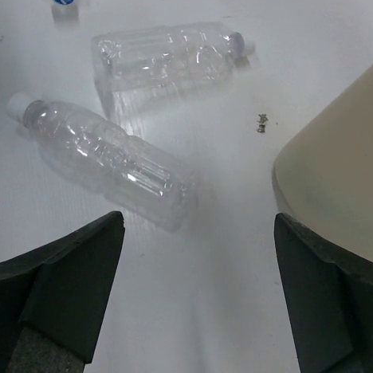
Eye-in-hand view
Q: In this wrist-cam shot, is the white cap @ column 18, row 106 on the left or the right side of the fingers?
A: Left
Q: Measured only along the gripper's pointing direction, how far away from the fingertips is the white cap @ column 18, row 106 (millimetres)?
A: 207 millimetres
